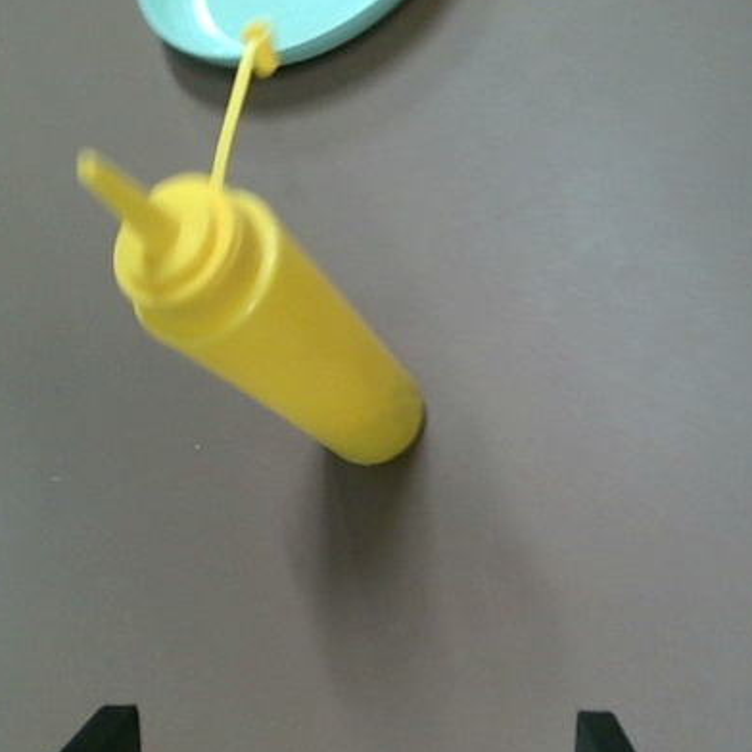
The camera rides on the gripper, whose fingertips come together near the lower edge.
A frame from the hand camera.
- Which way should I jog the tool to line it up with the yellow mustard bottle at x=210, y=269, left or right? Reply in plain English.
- In the photo, the yellow mustard bottle at x=210, y=269 is found to the left of the gripper.
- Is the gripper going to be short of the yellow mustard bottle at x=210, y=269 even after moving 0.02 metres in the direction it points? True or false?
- true
